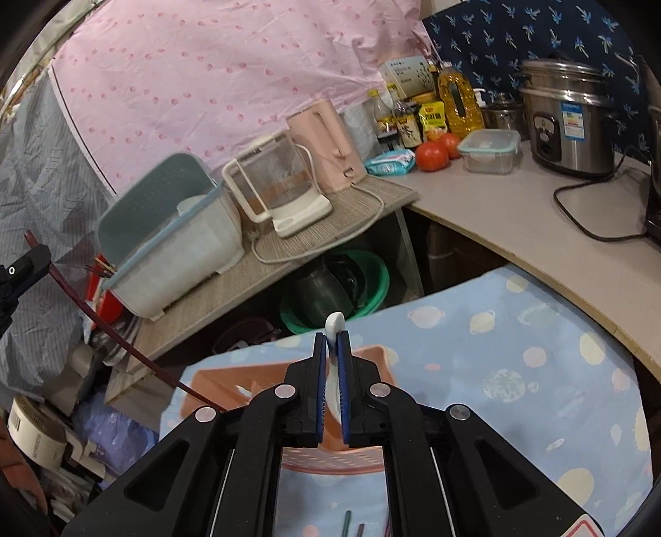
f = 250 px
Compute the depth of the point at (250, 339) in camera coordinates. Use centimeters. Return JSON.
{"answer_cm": 78.9}
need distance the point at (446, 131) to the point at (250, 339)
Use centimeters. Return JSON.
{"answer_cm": 90.5}
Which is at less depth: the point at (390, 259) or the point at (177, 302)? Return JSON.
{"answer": "point at (177, 302)"}
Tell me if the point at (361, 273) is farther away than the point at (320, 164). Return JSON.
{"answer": true}
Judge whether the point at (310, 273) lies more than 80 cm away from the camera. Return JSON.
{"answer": false}
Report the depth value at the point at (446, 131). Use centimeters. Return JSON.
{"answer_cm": 62.9}
